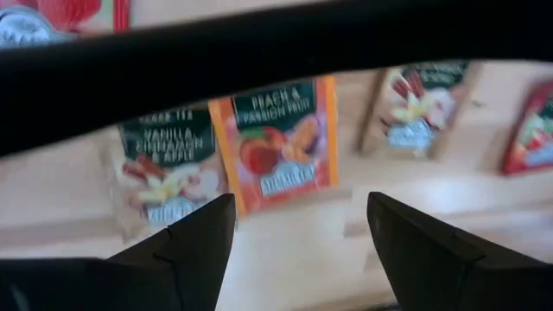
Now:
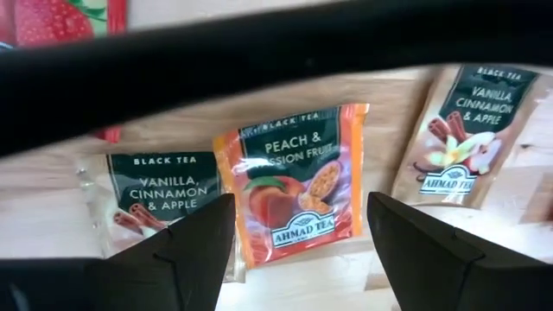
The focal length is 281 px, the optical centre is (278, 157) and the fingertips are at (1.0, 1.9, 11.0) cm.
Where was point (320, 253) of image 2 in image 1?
[302, 200]
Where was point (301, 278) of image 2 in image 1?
[287, 225]
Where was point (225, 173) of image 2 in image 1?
[218, 127]
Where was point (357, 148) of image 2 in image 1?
[331, 104]
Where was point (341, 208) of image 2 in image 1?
[319, 159]
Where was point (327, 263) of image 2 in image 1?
[310, 211]
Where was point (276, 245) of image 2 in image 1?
[264, 194]
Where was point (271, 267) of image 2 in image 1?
[261, 213]
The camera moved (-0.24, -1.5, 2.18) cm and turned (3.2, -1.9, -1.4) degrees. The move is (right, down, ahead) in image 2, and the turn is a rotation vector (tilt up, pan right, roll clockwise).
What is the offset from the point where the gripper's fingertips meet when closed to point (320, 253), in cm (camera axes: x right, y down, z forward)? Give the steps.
Same point in image 1: (302, 200)
Lens distortion: small
Without the rotation = (302, 200) rotated by (-3.2, 1.9, 1.4) degrees = (310, 217)
Disparity in y = 217 - 253 = -36 px
Pixels from centre = 217 - 157 = 60 px
Depth = (focal length · move down - pixels from centre · move ahead) / disparity = (281 · (-1.5) - 60 · 2.18) / (-36) = (-421.5 - 130.8) / (-36) = -552.3 / (-36) = 15.3 cm
Right of the camera = (x - centre x) · depth / focal length = (320 - 278) · 15.3 / 281 = 2.3 cm
Down from the camera = (y - centre y) · depth / focal length = (253 - 157) · 15.3 / 281 = 5.2 cm
Offset = (right, down, depth) - fingertips = (2.3, 5.2, 15.3) - (1.0, 1.9, 11.0) = (1.3, 3.3, 4.3) cm
Between the fingers? no
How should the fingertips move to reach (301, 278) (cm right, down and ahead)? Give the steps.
Same point in image 1: (287, 225)
Lens distortion: small
Without the rotation = (287, 225) rotated by (-3.2, 1.9, 1.4) degrees = (295, 242)
Disparity in y = 242 - 278 = -36 px
Pixels from centre = 242 - 157 = 85 px
Depth = (focal length · move down - pixels from centre · move ahead) / disparity = (281 · (-1.5) - 85 · 2.18) / (-36) = (-421.5 - 185.3) / (-36) = -606.8 / (-36) = 16.9 cm
Right of the camera = (x - centre x) · depth / focal length = (301 - 278) · 16.9 / 281 = 1.4 cm
Down from the camera = (y - centre y) · depth / focal length = (278 - 157) · 16.9 / 281 = 7.3 cm
Offset = (right, down, depth) - fingertips = (1.4, 7.3, 16.9) - (1.0, 1.9, 11.0) = (0.4, 5.4, 5.9) cm
Between the fingers? no
